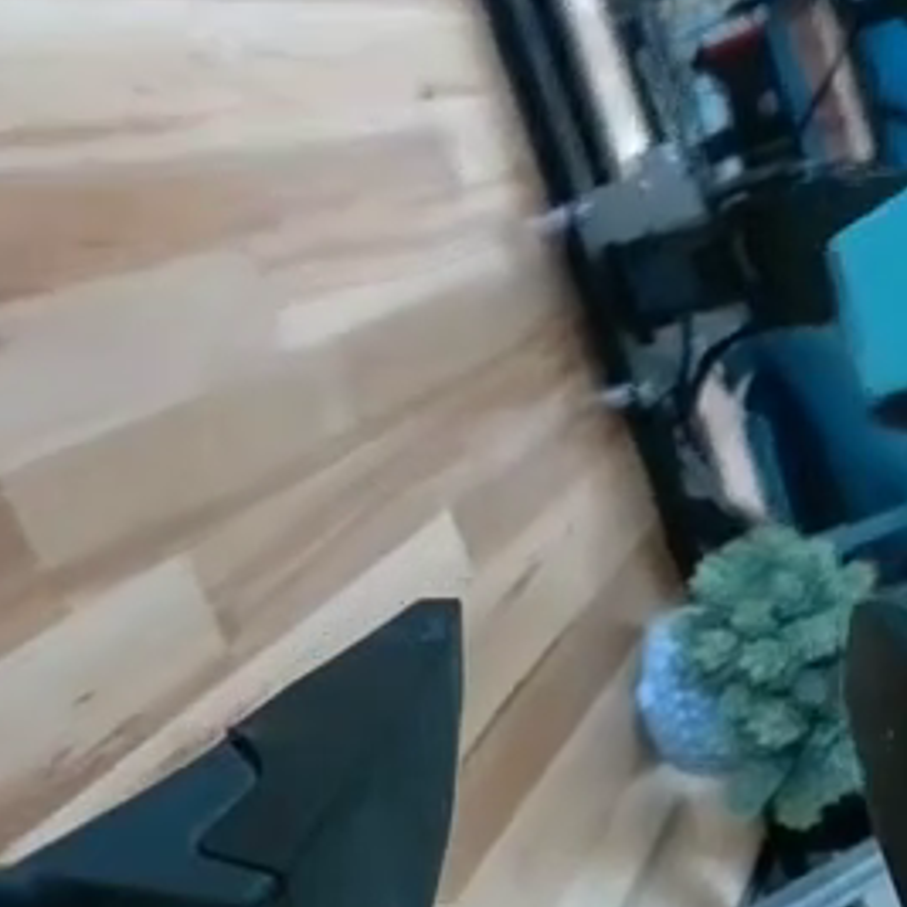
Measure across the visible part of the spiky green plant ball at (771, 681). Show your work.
True size ≈ 14.1 cm
Endpoints: (765, 808), (780, 527)
Apparent size = √((780 - 765)² + (808 - 527)²) = 281 px
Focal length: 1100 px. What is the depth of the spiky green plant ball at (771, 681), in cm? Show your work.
Depth = focal length × true size / apparent size = 1100 × 14.1 / 281 = 55.2 cm
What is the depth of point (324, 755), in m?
0.072
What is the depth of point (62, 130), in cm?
34.3
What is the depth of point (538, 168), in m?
0.630
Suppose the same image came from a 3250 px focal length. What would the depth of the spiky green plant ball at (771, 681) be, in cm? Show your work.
Depth = focal length × true size / apparent size = 3250 × 14.1 / 281 = 163.1 cm
